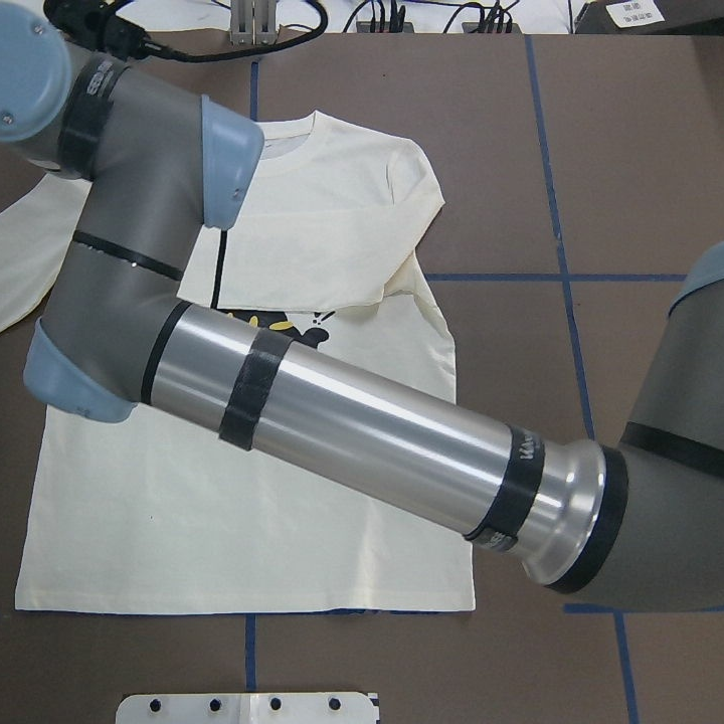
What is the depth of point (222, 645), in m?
0.743
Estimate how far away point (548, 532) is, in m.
0.406
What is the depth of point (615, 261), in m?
0.908
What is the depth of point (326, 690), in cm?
72.0
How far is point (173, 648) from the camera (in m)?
0.741
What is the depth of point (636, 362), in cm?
86.0
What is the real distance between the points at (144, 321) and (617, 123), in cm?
85.0
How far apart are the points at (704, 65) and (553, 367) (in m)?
0.553
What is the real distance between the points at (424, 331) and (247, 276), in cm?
23.2
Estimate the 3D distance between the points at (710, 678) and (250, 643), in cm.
48.4
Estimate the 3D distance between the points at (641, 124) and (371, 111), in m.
0.378
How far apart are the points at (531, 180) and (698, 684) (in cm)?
62.9
